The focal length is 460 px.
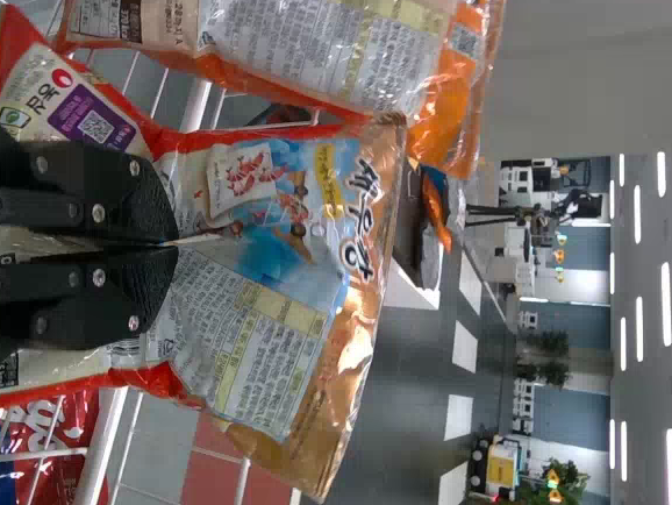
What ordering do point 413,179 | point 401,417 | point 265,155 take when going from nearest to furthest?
point 265,155, point 413,179, point 401,417

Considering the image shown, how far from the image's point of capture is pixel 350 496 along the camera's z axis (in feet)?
9.740

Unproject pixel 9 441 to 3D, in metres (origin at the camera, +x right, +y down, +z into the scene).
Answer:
(-0.161, 0.094, 0.225)

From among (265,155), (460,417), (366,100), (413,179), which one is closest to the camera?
(265,155)

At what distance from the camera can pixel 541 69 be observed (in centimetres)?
164.0

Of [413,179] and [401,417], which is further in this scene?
[401,417]

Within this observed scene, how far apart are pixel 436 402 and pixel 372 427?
5.246 ft

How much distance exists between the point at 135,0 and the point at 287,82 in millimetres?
75

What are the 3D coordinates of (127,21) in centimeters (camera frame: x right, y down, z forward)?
(-9.5, -10.5, 20.3)

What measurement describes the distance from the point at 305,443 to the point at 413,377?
3.971 metres

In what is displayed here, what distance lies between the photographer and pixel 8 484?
0.737ft

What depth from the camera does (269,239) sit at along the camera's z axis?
0.514ft

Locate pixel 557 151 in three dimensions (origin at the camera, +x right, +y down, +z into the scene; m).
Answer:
(1.003, -0.458, 2.065)

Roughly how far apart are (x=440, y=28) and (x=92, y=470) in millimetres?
294

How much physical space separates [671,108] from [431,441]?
3.727 meters

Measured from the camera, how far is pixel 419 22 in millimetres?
214

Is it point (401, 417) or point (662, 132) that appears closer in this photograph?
point (662, 132)

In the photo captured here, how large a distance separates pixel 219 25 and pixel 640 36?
1.694 metres

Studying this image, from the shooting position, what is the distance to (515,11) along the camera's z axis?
1457 mm

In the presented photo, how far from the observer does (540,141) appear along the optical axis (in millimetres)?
2023

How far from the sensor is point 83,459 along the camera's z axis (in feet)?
0.835

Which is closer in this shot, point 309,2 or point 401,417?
point 309,2

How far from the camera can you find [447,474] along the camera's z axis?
5131mm
